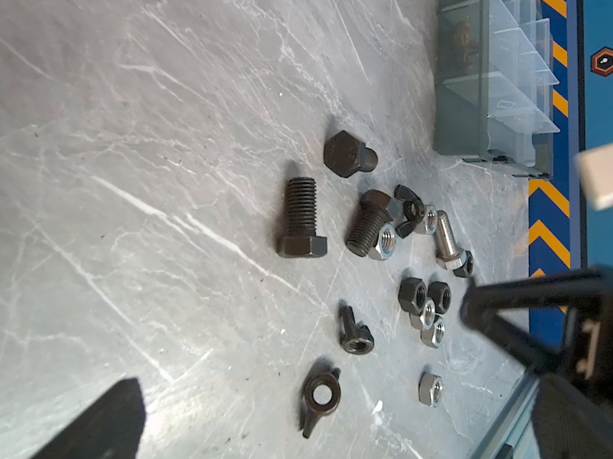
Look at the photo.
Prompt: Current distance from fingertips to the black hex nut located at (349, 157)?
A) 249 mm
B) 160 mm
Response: B

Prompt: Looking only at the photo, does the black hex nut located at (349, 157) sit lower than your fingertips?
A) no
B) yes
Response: A

